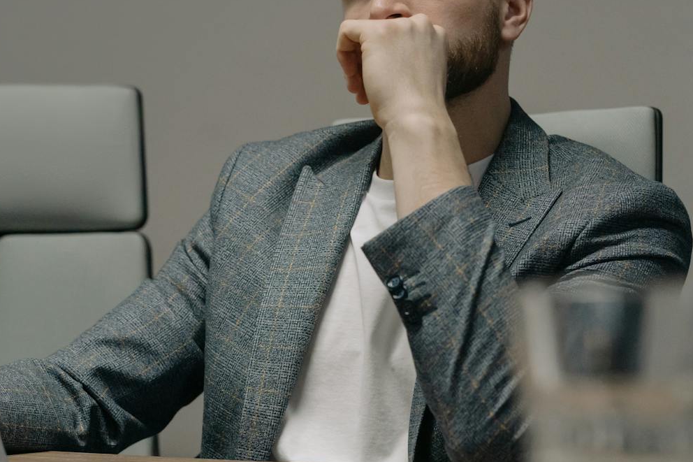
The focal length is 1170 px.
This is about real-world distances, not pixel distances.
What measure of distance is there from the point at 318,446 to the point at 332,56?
53.5 inches

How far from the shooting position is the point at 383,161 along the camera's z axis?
1.44 metres

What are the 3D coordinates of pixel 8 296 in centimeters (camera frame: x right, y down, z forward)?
(-53, 10, 184)

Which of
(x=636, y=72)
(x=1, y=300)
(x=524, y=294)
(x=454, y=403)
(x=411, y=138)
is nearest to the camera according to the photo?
(x=524, y=294)

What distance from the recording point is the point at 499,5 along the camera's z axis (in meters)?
1.53

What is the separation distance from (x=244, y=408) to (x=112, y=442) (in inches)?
5.8

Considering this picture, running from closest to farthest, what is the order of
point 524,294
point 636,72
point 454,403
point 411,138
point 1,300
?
point 524,294
point 454,403
point 411,138
point 1,300
point 636,72

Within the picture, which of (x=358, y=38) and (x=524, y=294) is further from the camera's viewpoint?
(x=358, y=38)

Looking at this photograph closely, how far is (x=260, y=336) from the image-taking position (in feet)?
4.08

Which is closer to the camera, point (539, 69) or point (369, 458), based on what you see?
point (369, 458)

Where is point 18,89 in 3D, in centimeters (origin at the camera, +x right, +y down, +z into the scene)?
(-53, -23, 189)

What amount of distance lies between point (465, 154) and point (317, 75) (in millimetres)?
1046

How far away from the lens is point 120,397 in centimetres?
126

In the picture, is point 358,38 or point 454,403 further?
point 358,38

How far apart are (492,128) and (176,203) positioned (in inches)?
46.6

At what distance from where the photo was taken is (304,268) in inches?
50.3

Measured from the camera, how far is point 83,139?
1.85 m

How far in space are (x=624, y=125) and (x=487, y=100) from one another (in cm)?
19

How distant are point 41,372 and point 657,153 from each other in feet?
2.73

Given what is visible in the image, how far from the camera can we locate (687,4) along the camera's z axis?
2.31 meters

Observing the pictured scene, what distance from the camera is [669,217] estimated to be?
1.24m

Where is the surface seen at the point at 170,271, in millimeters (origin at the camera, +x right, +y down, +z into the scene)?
(-215, 49, 1418)

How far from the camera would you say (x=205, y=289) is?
4.58ft
